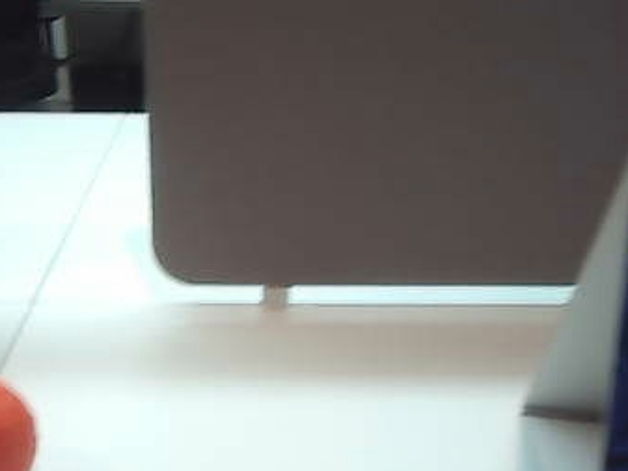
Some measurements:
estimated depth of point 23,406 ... 43.0cm
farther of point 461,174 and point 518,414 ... Point 461,174
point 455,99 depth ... 63.8cm
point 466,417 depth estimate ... 54.7cm
